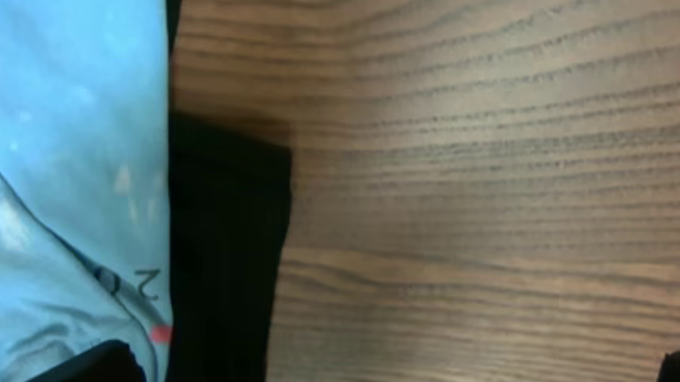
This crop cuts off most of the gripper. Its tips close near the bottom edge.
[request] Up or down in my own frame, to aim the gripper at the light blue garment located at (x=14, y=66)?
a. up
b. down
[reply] a
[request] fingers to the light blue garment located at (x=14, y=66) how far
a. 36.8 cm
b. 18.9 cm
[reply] b
